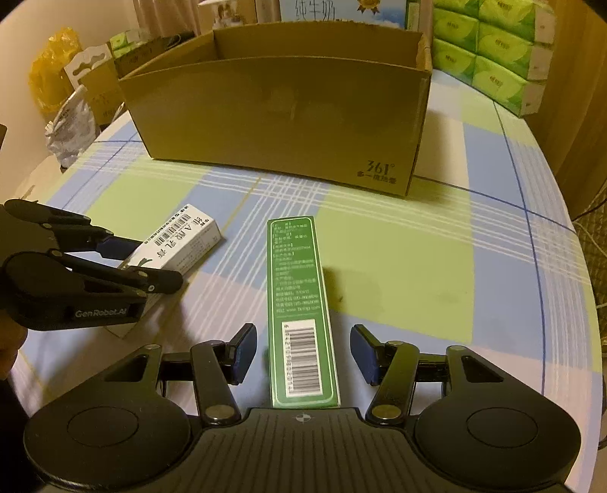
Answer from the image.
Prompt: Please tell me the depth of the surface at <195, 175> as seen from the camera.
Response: 31.1 cm

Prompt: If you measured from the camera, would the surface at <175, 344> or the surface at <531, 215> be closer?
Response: the surface at <175, 344>

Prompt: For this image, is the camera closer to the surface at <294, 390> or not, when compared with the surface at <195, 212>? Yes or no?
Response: yes

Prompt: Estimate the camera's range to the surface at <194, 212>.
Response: 23.1 cm

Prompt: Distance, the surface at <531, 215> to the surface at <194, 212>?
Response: 35.5 cm

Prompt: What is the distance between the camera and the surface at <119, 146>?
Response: 39.0 cm

